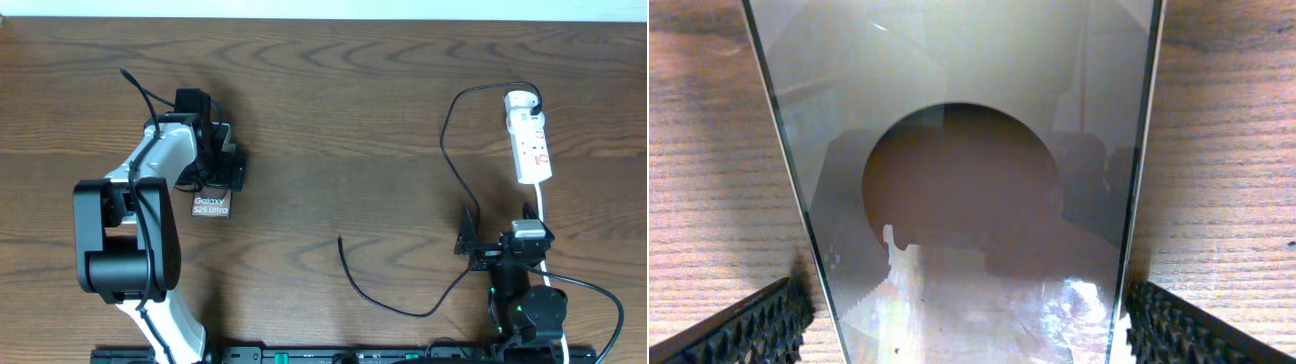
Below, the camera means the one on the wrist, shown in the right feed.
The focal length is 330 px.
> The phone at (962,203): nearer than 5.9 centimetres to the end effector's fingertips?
Yes.
